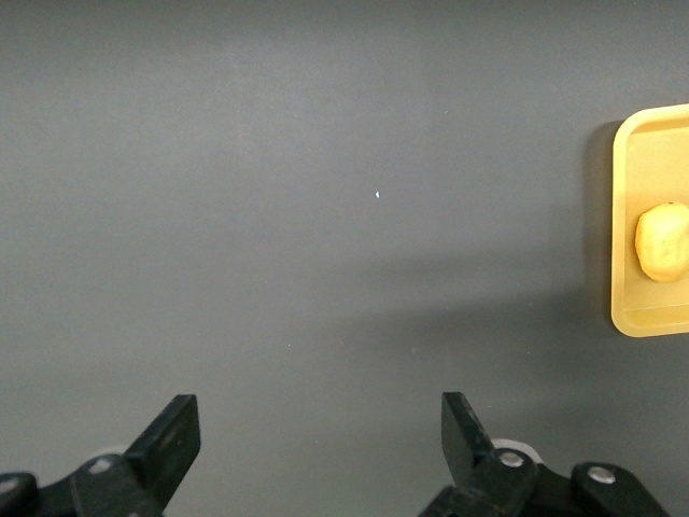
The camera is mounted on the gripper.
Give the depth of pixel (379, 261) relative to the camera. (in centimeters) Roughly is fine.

Pixel (379, 261) sits 51 cm from the camera.

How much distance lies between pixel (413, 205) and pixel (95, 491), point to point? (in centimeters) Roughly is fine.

The segment joining pixel (413, 205) and pixel (95, 491) has a length of 44 cm.

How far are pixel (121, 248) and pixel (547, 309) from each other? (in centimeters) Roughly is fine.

The distance from pixel (121, 248) to pixel (547, 309) is 53 cm.

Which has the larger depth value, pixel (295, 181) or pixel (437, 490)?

Depth comparison of pixel (295, 181) and pixel (437, 490): the farther is pixel (437, 490).

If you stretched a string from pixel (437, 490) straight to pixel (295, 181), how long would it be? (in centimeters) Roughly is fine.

distance from pixel (437, 490) to pixel (295, 181) is roughly 46 cm

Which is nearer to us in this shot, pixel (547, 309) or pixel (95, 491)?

From the camera's viewpoint, the closer of pixel (547, 309) and pixel (95, 491) is pixel (95, 491).

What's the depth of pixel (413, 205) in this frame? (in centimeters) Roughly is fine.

The distance between the camera and pixel (413, 205) comes out to 49 cm.

